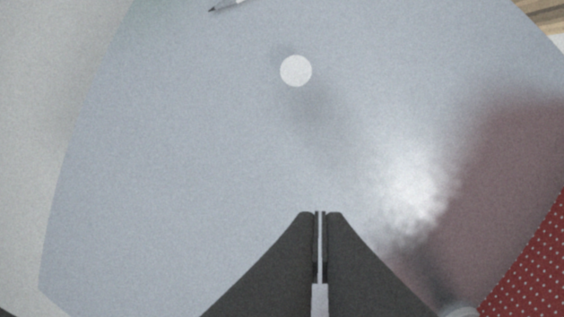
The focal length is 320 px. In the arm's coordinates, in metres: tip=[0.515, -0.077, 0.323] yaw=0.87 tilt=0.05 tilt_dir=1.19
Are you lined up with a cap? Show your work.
Cap: pixel (296, 71)
Going straight down, the gripper lands at: (310, 117)
Gap right in the image ≈ -0.018 m
Gap up in the image ≈ 0.061 m
Image right, in the arm's axes = (cos(yaw), sin(yaw)) = (cos(0.87), sin(0.87)) = (0.645, 0.764)
Image up, in the arm's axes = (-sin(yaw), cos(yaw)) = (-0.764, 0.645)
Move = gap right × image right + gap up × image up = -0.018 × (0.645, 0.764) + 0.061 × (-0.764, 0.645) = (-0.058, 0.026) m
Target = tip + move = (0.515, -0.077) + (-0.058, 0.026) = (0.457, -0.051) m
Distance to move = √((-0.058)² + 0.026²) = 0.064 m
Lined up (within 0.02 m)? 0.064 ≥ 0.02, so no
